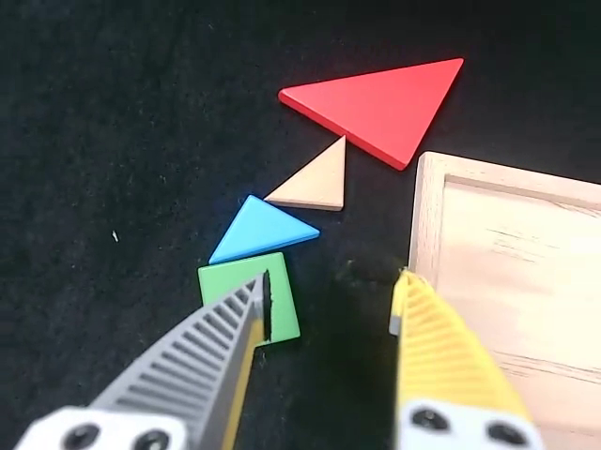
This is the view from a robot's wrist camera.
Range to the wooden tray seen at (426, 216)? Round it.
19 cm
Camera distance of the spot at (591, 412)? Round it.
18 cm
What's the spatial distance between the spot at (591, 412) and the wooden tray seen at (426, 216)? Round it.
11 cm
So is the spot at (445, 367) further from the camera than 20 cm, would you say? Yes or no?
No
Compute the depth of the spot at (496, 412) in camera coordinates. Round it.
8 cm
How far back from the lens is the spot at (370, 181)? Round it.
20 cm
